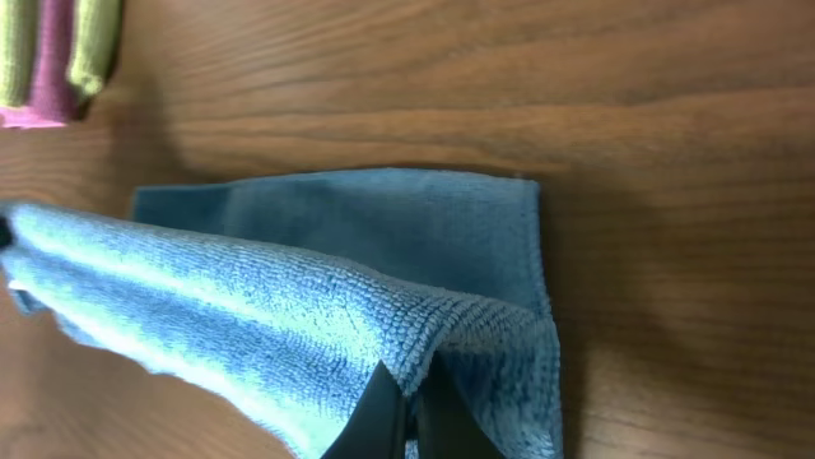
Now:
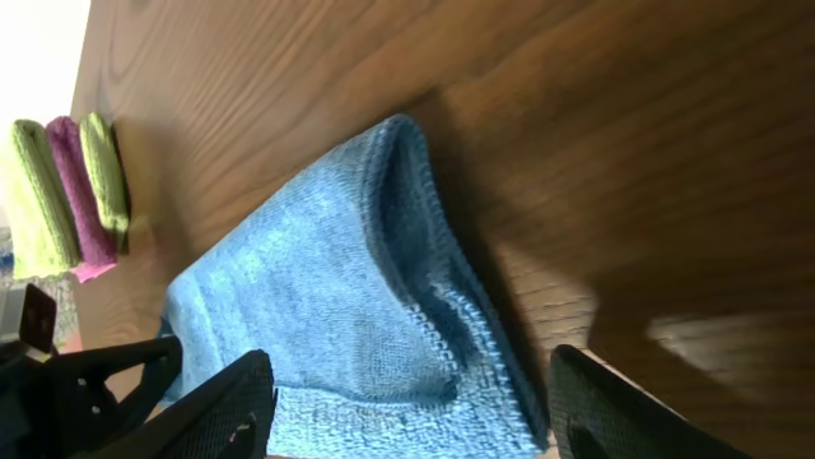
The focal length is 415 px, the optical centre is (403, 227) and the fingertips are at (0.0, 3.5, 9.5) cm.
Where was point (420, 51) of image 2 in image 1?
[572, 63]
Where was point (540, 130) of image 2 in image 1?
[669, 169]
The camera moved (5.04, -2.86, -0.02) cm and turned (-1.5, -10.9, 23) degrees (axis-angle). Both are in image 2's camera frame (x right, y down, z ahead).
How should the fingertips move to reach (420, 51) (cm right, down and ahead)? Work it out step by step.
In image 1: (572, 63)
Lens distortion: small
With the camera's turn undone = (572, 63) rotated by (1.5, 10.9, -23) degrees = (582, -39)
Disparity in x = 582 - 420 = 162 px
Pixels from centre = 582 - 403 = 179 px
Depth = (focal length * move right - pixels from centre * move ahead) / disparity = (415 * 5.04 - 179 * (-0.02)) / 162 = (2091.6 - (-3.58)) / 162 = 2095.18 / 162 = 12.9 cm
Right of the camera = (x - centre x) * depth / focal length = (420 - 403) * 12.9 / 415 = 0.5 cm
Down from the camera = (y - centre y) * depth / focal length = (51 - 227) * 12.9 / 415 = -5.5 cm
Offset = (right, down, depth) - fingertips = (0.5, -5.5, 12.9) - (0.0, 3.5, 9.5) = (0.5, -9.0, 3.4) cm
Between the fingers? no
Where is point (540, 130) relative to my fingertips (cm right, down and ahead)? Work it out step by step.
In image 1: (669, 169)
Lens distortion: small
With the camera's turn undone = (669, 169) rotated by (1.5, 10.9, -23) degrees = (741, 16)
Disparity in x = 741 - 540 = 201 px
Pixels from centre = 741 - 403 = 338 px
Depth = (focal length * move right - pixels from centre * move ahead) / disparity = (415 * 5.04 - 338 * (-0.02)) / 201 = (2091.6 - (-6.76)) / 201 = 2098.36 / 201 = 10.4 cm
Right of the camera = (x - centre x) * depth / focal length = (540 - 403) * 10.4 / 415 = 3.4 cm
Down from the camera = (y - centre y) * depth / focal length = (130 - 227) * 10.4 / 415 = -2.4 cm
Offset = (right, down, depth) - fingertips = (3.4, -2.4, 10.4) - (0.0, 3.5, 9.5) = (3.4, -5.9, 0.9) cm
Between the fingers? no
